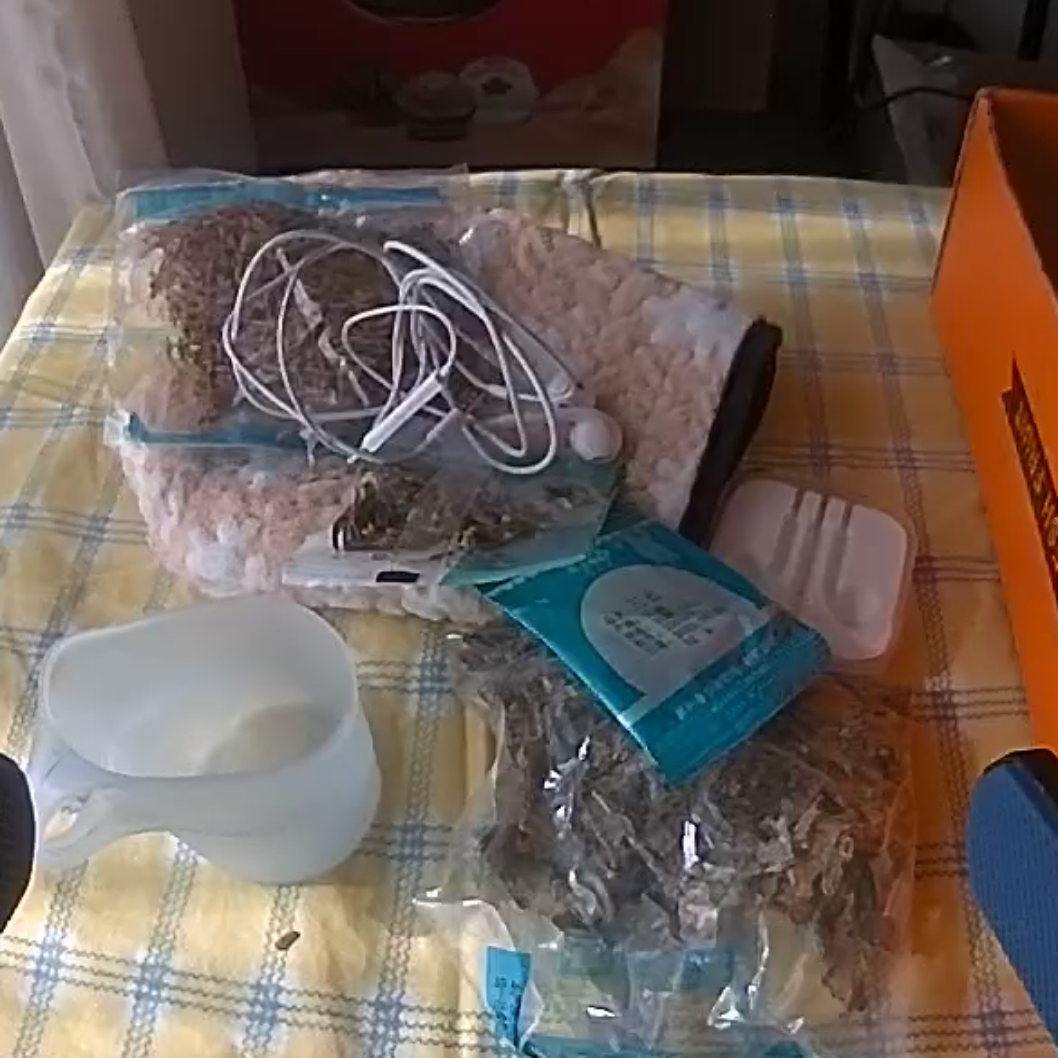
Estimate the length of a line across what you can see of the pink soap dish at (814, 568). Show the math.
True size ≈ 5.8 cm
Edge pixels: (711, 542), (902, 597)
Apparent size = √((902 − 711)² + (597 − 542)²) = 199 px
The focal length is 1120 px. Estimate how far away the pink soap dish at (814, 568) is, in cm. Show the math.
Distance from the camera = focal length × true size ÷ apparent size = 1120 × 5.8 ÷ 199 = 32.6 cm
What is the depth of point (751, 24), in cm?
80.2
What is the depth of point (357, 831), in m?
0.265
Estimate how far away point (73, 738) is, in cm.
22.6
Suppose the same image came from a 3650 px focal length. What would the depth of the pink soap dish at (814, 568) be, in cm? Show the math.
Distance from the camera = focal length × true size ÷ apparent size = 3650 × 5.8 ÷ 199 = 106.4 cm
